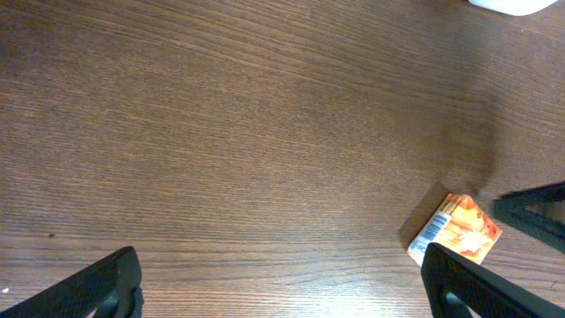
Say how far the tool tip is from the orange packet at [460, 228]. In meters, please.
Approx. 0.220m.
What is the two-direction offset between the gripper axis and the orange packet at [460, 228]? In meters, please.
Right 0.156m and down 0.090m.
